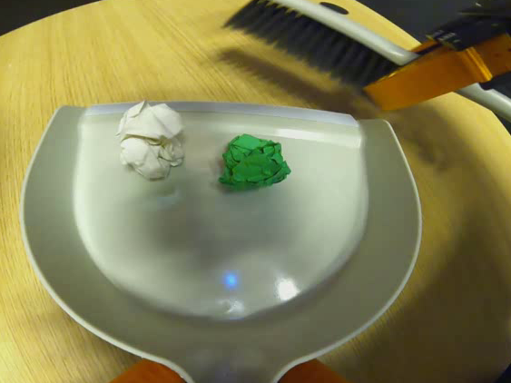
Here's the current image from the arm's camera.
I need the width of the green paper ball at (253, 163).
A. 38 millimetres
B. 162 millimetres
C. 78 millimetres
A
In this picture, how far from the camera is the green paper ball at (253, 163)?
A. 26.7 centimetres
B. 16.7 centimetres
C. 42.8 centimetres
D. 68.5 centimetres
B
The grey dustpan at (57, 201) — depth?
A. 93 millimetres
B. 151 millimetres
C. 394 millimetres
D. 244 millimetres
B
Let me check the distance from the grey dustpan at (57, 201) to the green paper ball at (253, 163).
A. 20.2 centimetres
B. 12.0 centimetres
B
